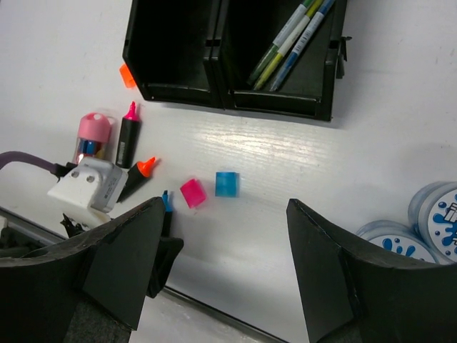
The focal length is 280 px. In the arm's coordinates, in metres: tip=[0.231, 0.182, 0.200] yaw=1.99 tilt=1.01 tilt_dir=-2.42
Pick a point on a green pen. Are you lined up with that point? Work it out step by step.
Green pen: at (298, 13)
Going straight down, the gripper lands at: (301, 196)
Error right in the image ≈ 0.005 m
Error up in the image ≈ 0.200 m
Image right, in the arm's axes = (cos(yaw), sin(yaw)) = (cos(1.99), sin(1.99)) = (-0.407, 0.913)
Image up, in the arm's axes = (-sin(yaw), cos(yaw)) = (-0.913, -0.407)
Move = error right × image right + error up × image up = 0.005 × (-0.407, 0.913) + 0.200 × (-0.913, -0.407) = (-0.185, -0.077) m
Target = tip + move = (0.231, 0.182) + (-0.185, -0.077) = (0.046, 0.105) m
Length of the move = √((-0.185)² + (-0.077)²) = 0.200 m
Lined up (within 0.02 m)? 0.200 ≥ 0.02, so no
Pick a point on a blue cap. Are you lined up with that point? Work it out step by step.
Blue cap: at (226, 179)
Going straight down, the gripper lands at: (301, 196)
Error right in the image ≈ -0.089 m
Error up in the image ≈ 0.020 m
Image right, in the arm's axes = (cos(yaw), sin(yaw)) = (cos(1.99), sin(1.99)) = (-0.407, 0.913)
Image up, in the arm's axes = (-sin(yaw), cos(yaw)) = (-0.913, -0.407)
Move = error right × image right + error up × image up = -0.089 × (-0.407, 0.913) + 0.020 × (-0.913, -0.407) = (0.018, -0.089) m
Target = tip + move = (0.231, 0.182) + (0.018, -0.089) = (0.249, 0.093) m
Length of the move = √(0.018² + (-0.089)²) = 0.091 m
Lined up (within 0.02 m)? 0.091 ≥ 0.02, so no
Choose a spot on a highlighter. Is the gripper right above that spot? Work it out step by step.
Highlighter: at (131, 124)
Going straight down, the gripper lands at: (301, 196)
Error right in the image ≈ -0.236 m
Error up in the image ≈ 0.099 m
Image right, in the arm's axes = (cos(yaw), sin(yaw)) = (cos(1.99), sin(1.99)) = (-0.407, 0.913)
Image up, in the arm's axes = (-sin(yaw), cos(yaw)) = (-0.913, -0.407)
Move = error right × image right + error up × image up = -0.236 × (-0.407, 0.913) + 0.099 × (-0.913, -0.407) = (0.006, -0.256) m
Target = tip + move = (0.231, 0.182) + (0.006, -0.256) = (0.237, -0.074) m
Length of the move = √(0.006² + (-0.256)²) = 0.256 m
Lined up (within 0.02 m)? 0.256 ≥ 0.02, so no
